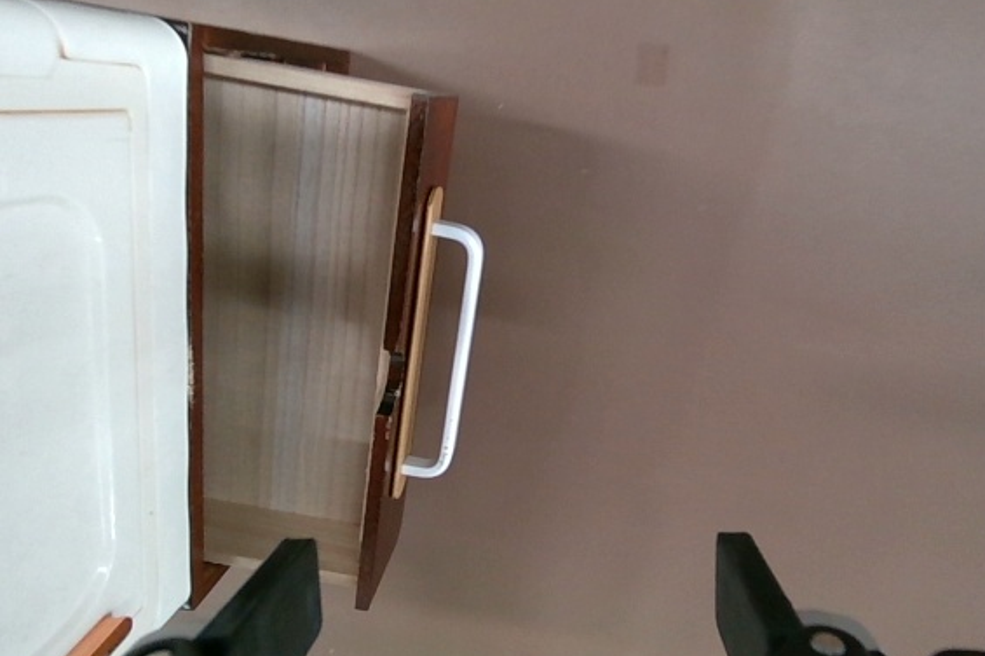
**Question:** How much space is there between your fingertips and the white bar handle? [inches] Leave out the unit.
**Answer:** 11.5

